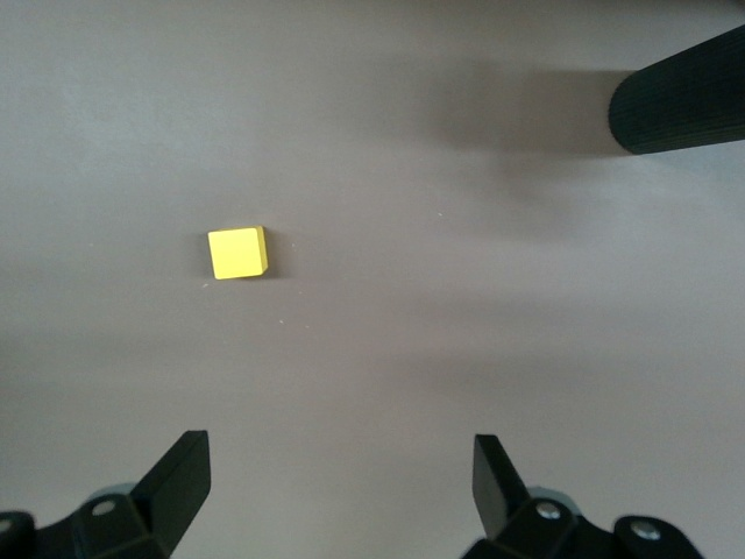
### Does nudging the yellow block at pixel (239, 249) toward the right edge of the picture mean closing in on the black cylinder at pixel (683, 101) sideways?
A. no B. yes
B

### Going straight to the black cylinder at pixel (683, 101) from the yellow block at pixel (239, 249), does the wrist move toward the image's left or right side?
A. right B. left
A

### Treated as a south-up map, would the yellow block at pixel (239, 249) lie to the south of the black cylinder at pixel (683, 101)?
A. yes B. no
B

